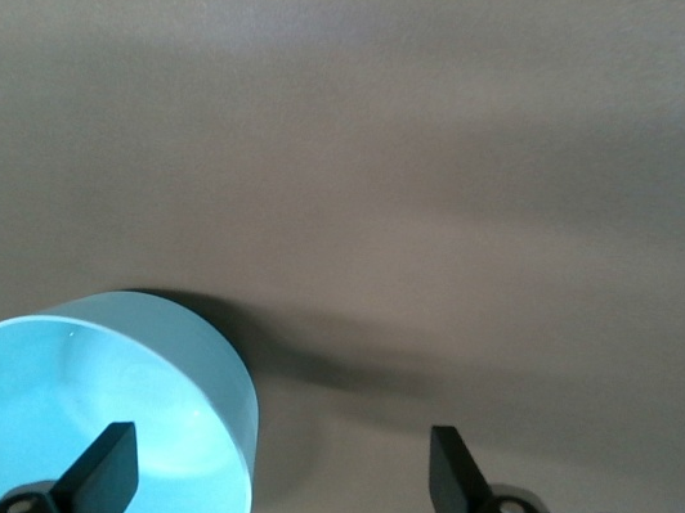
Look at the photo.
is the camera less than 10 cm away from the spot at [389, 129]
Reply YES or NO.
NO
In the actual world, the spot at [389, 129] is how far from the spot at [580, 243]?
roughly 7.3 cm
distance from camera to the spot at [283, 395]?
roughly 20.5 cm
